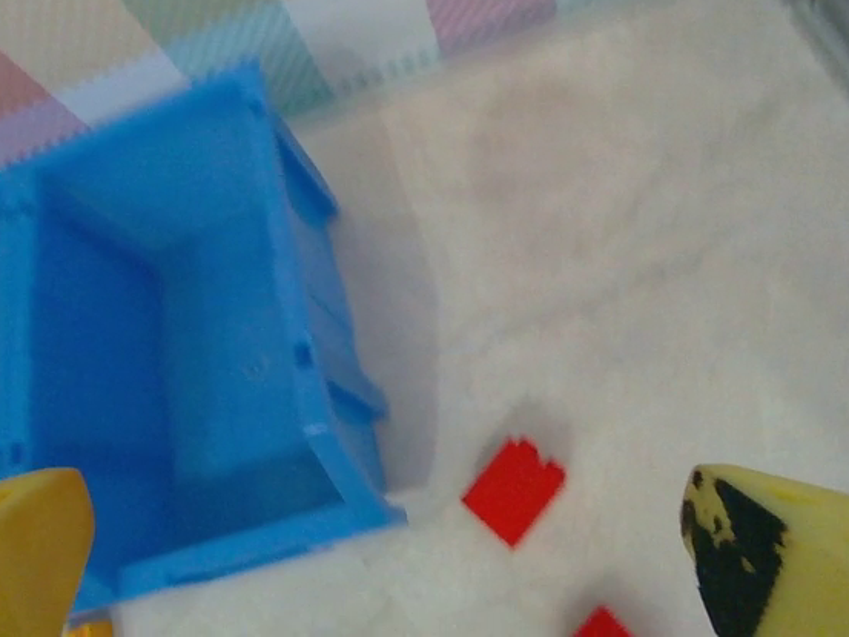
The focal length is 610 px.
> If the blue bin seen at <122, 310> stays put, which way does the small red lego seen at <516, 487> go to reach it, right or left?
left
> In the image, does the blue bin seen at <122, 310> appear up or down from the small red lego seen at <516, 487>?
up
